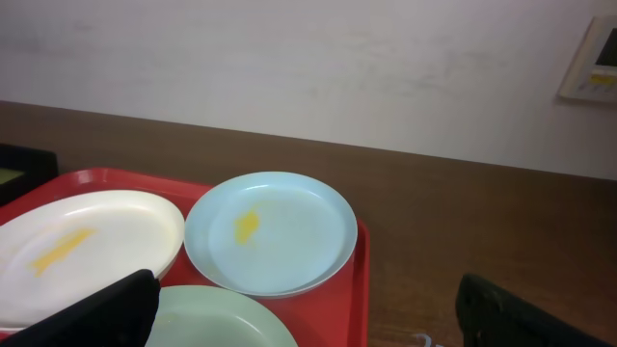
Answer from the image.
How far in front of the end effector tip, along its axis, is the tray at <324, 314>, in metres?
0.130 m.

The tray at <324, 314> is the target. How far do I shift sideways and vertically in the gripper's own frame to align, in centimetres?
Right 1.6 cm and down 16.2 cm.

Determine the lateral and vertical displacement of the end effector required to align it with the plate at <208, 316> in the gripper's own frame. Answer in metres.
Left 0.083 m and down 0.151 m.

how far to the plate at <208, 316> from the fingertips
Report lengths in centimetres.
20.8 cm.

